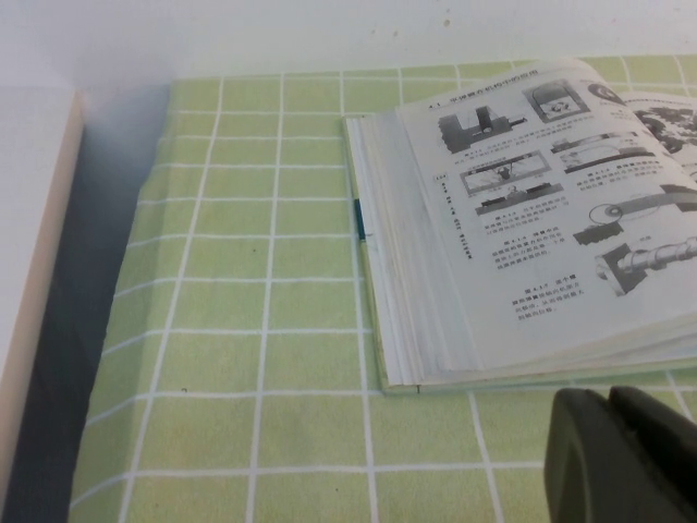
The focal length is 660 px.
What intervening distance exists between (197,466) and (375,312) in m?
0.127

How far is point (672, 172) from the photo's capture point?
0.390 meters

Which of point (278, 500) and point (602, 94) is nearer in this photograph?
point (278, 500)

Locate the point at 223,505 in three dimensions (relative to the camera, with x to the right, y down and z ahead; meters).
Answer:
(-0.051, 0.100, 0.281)

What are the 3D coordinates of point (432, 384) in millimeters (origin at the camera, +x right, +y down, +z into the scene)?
(44, 57, 325)

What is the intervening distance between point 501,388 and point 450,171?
0.593ft

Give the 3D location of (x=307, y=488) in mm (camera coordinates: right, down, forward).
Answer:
(-16, 95, 286)

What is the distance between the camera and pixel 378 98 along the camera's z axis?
58.0cm

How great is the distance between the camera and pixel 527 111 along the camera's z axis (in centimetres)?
48.0

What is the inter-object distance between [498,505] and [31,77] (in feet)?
1.757

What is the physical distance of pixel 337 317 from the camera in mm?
367

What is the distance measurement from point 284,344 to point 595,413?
0.862 feet

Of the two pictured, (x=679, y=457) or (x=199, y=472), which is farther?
(x=199, y=472)

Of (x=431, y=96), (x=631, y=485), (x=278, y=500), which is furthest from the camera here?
(x=431, y=96)

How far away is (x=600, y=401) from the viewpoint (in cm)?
10.3

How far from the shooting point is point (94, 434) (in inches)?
12.38

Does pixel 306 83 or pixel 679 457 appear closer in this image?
pixel 679 457

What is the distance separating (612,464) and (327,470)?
223 millimetres

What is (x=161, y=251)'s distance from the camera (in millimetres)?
414

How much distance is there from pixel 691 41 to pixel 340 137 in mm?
380

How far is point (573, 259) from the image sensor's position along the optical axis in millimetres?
356

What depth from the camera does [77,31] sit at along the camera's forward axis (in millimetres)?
564

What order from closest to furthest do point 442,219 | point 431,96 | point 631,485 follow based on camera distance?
1. point 631,485
2. point 442,219
3. point 431,96
